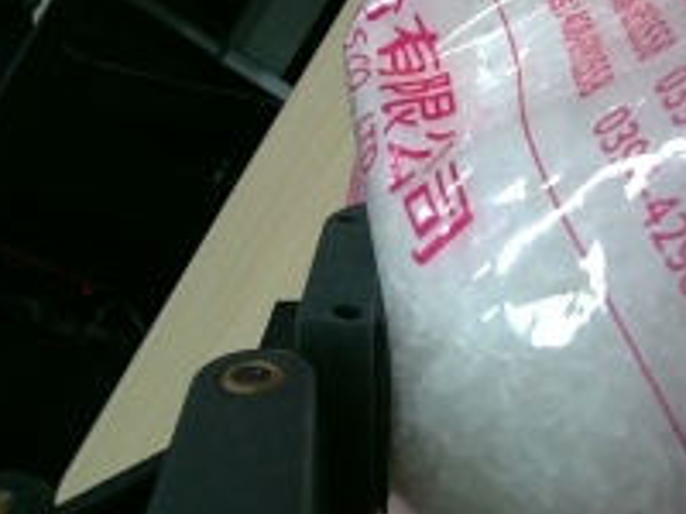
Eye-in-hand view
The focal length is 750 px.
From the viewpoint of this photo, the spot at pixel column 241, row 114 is 6 ft away.
